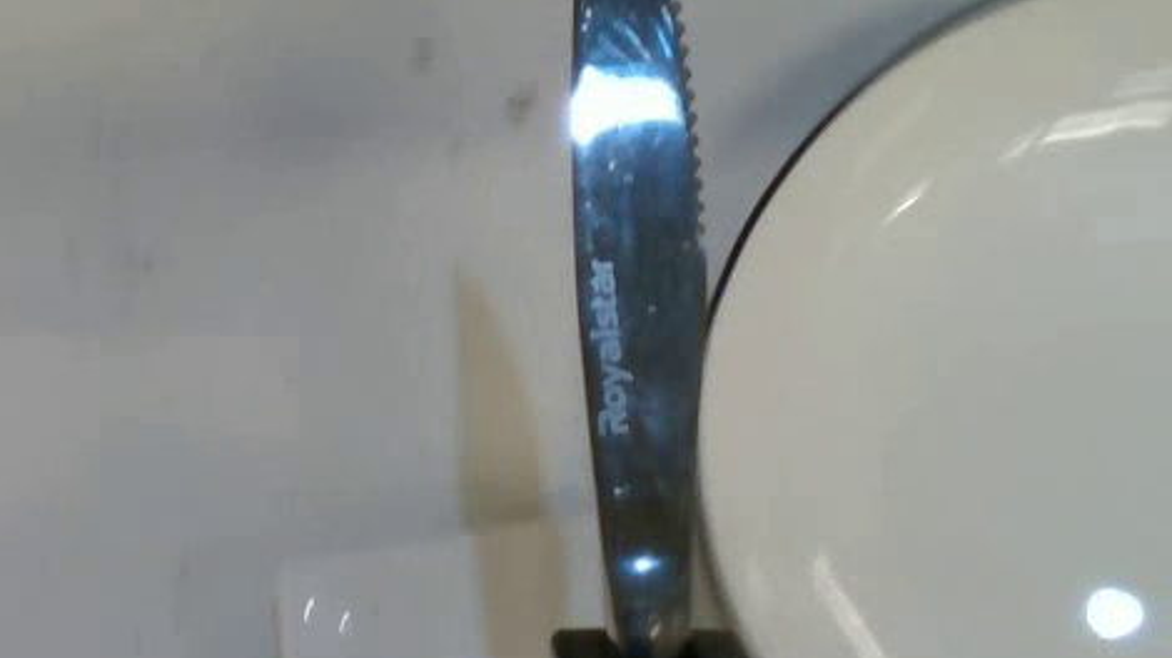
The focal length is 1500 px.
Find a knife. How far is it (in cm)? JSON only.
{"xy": [629, 282], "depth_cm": 17.1}
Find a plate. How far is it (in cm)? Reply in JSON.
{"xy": [953, 432], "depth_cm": 29.7}
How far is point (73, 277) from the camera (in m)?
0.356
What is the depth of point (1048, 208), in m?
0.303
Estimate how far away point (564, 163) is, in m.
0.339
